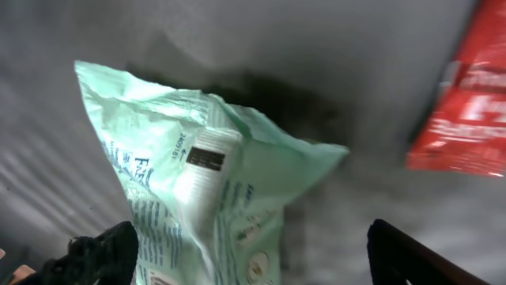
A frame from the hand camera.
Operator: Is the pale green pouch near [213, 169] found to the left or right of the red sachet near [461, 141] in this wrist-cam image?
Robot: left
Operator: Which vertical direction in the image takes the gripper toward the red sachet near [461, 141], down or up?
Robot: up
